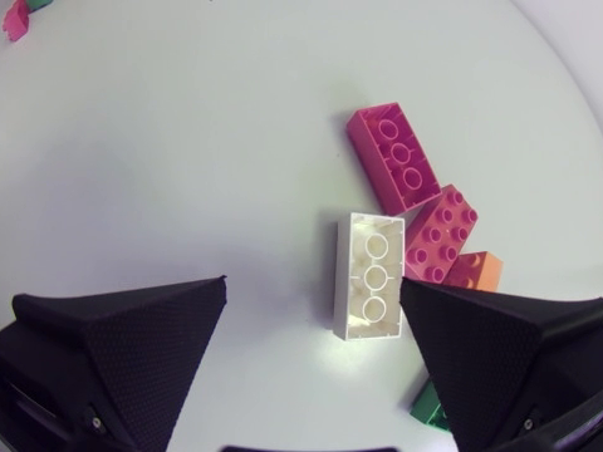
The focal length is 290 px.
<question>I want the depth gap: how far behind the spot at pixel x=317, y=153 is the spot at pixel x=412, y=20? Report lengths in cm.</question>
<answer>4.7 centimetres</answer>
<question>I'm trying to tell which is farther from the camera, the spot at pixel x=349, y=178 or the spot at pixel x=238, y=293.</question>
<answer>The spot at pixel x=349, y=178</answer>
<question>Find the distance between the spot at pixel x=236, y=42 and the camera. Report lengths in cm.</question>
<answer>16.4 centimetres</answer>
<question>What depth would a depth sensor at the camera report for the spot at pixel x=162, y=69? Report lengths in cm.</question>
<answer>15.0 centimetres</answer>
<question>Tell me the distance from the camera to the spot at pixel x=245, y=270. Report lengths in cm.</question>
<answer>14.5 centimetres</answer>
